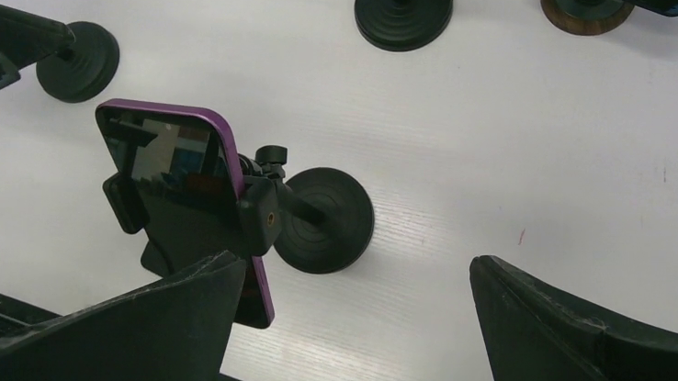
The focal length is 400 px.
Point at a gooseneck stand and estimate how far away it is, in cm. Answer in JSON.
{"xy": [76, 72], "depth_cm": 50.4}
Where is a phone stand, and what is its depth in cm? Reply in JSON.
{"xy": [401, 13], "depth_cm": 44.1}
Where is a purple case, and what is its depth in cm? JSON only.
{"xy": [206, 115], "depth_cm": 17.2}
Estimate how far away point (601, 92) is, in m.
0.402
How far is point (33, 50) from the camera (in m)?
0.258
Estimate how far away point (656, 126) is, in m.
0.386
